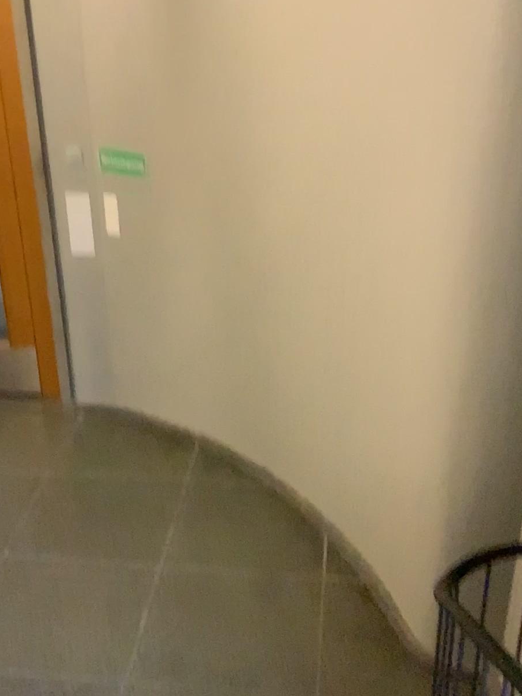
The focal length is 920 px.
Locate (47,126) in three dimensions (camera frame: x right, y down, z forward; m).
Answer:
(-1.08, -1.11, 4.63)

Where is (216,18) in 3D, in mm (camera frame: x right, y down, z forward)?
(-188, -1398, 3934)

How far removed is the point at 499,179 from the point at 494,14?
1.50 feet

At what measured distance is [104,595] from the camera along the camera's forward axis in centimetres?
393

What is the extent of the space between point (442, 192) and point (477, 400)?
679 mm

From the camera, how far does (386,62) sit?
3109 millimetres

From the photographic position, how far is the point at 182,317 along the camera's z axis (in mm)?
4724

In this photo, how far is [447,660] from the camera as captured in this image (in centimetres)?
264

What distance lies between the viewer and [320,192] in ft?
12.1

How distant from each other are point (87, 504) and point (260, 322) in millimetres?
1257

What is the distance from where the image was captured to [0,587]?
13.0 feet

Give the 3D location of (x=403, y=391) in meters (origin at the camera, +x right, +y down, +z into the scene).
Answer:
(0.52, 0.16, 3.40)

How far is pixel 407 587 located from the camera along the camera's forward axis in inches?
140

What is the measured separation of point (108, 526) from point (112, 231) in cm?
152

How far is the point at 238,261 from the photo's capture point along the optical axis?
4308 millimetres

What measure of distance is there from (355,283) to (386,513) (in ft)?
3.02

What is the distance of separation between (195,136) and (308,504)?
5.95ft

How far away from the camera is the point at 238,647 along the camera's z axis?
3.67 metres
